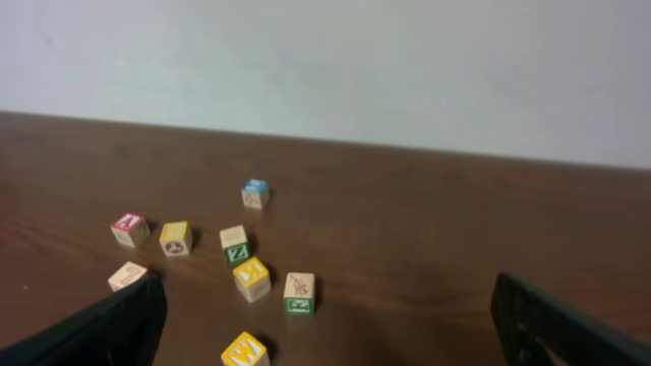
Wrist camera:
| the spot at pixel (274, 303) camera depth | 363 mm. |
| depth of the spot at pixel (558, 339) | 69 mm. |
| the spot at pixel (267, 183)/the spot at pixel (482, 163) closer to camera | The spot at pixel (267, 183). |
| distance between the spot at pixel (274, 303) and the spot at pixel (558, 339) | 327 mm. |
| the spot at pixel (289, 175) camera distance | 549 mm. |
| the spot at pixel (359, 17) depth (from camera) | 495 mm. |
